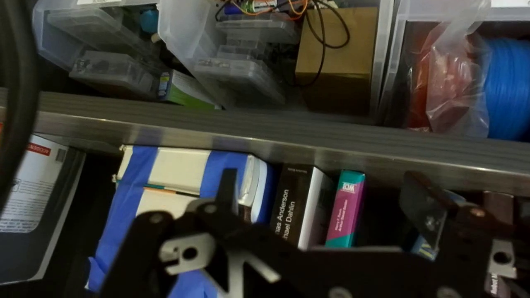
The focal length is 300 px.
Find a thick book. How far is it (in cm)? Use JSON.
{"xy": [348, 197], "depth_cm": 28.9}
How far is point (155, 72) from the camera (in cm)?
55.9
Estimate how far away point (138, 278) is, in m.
0.080
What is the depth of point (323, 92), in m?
0.469
